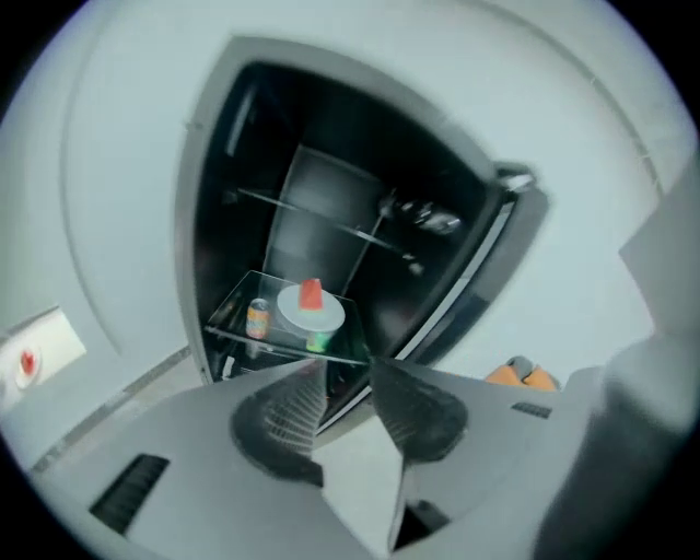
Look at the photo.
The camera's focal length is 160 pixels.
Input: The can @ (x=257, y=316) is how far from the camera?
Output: 42 centimeters
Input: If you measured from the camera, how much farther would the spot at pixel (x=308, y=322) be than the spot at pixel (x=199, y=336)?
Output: 12 centimeters
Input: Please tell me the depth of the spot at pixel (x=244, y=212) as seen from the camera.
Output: 25 centimeters
